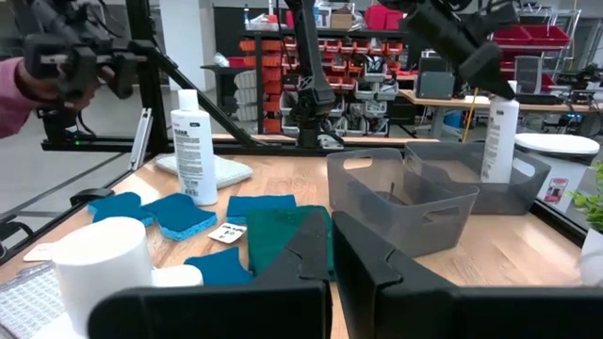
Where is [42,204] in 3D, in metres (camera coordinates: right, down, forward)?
(-1.859, 0.239, 2.146)

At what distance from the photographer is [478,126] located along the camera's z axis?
365.2 cm

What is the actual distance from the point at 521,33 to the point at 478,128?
1187 millimetres

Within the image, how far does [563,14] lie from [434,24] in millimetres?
4973

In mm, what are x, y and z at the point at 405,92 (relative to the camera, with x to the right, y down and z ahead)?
(777, -598, 2308)

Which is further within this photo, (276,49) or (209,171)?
(276,49)

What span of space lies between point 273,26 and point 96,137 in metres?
1.856

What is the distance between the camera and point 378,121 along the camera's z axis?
2.251 m

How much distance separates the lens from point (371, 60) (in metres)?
2.061

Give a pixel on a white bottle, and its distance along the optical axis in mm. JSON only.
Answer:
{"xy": [498, 141], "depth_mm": 477}

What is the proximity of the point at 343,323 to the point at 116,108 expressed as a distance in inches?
165.87

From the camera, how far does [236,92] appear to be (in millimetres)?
2748

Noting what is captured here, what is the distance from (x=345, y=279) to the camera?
8.4 centimetres

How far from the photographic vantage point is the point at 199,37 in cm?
402.3

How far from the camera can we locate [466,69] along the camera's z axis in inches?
17.89

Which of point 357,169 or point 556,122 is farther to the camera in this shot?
point 556,122

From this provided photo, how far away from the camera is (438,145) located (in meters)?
0.569

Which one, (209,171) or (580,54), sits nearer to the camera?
(209,171)
